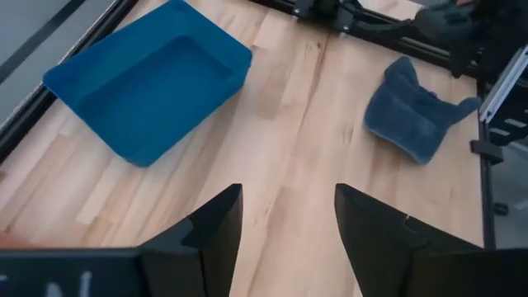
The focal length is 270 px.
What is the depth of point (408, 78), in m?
0.480
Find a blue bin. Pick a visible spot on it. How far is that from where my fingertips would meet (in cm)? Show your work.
Where the fingertips would meet: at (291, 197), depth ~ 11.0 cm
Blue bin: at (145, 83), depth ~ 45.7 cm
Forward = object depth - fingertip depth = 45.7 - 11.0 = 34.7 cm
Right of the fingertips ~ -21.7 cm
Down from the fingertips ~ -13.5 cm
Straight-line distance = sqrt(forward**2 + right**2 + down**2) = sqrt(34.7**2 + (-21.7)**2 + (-13.5)**2) = 43.1 cm
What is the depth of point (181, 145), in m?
0.421
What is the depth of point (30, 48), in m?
1.452
